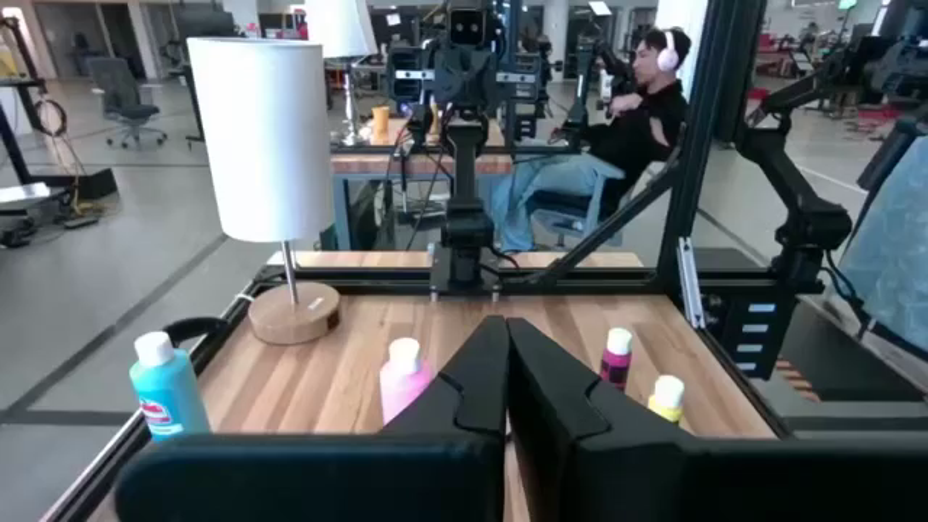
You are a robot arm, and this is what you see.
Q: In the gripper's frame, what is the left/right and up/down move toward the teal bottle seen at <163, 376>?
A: left 0.291 metres; down 0.187 metres
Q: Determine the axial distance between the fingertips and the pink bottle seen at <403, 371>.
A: 0.265 metres
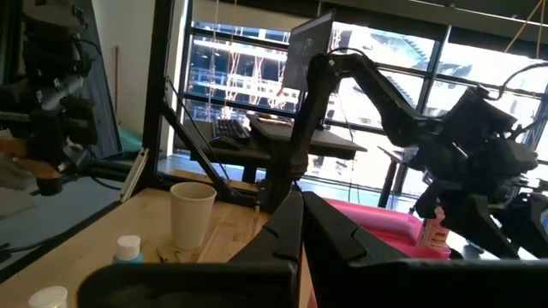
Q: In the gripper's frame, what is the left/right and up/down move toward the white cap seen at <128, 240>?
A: left 0.200 metres; down 0.168 metres
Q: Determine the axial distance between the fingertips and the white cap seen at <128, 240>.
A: 0.191 metres
